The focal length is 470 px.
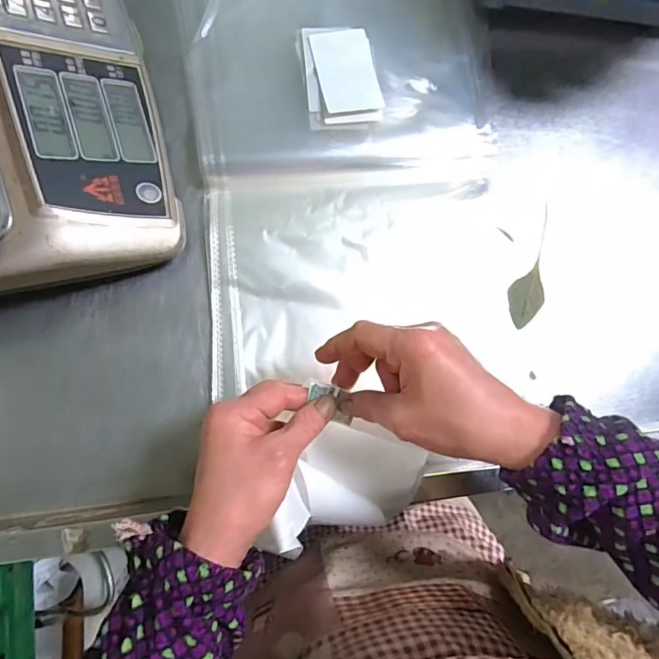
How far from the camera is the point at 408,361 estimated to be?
272mm

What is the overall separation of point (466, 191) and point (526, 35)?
0.651 feet

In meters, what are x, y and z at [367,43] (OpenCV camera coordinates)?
(0.037, -0.276, 0.451)

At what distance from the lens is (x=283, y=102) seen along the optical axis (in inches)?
17.16

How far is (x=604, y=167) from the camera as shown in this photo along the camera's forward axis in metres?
0.495

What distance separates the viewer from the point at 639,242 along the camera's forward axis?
1.592 feet

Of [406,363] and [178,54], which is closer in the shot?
[406,363]

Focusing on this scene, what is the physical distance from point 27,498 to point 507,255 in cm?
47.6

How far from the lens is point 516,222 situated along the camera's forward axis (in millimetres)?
463

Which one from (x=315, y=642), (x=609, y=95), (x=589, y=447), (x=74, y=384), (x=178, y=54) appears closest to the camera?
(x=589, y=447)

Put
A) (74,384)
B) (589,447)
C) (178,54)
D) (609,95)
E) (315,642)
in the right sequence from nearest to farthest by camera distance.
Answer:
(589,447)
(315,642)
(74,384)
(178,54)
(609,95)

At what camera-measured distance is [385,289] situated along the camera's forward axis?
0.432 m

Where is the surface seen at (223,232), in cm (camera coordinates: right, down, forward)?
(-9.4, -8.7, 41.5)

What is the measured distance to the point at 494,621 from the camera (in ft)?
1.173

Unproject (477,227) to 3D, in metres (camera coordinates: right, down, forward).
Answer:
(0.144, -0.099, 0.454)

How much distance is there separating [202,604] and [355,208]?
0.332 metres

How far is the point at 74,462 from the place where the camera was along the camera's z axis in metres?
0.381

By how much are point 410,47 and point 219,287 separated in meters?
0.303

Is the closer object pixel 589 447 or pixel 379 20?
pixel 589 447

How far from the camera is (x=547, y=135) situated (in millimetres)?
485

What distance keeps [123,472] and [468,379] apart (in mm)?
288

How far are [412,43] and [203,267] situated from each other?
0.992 ft
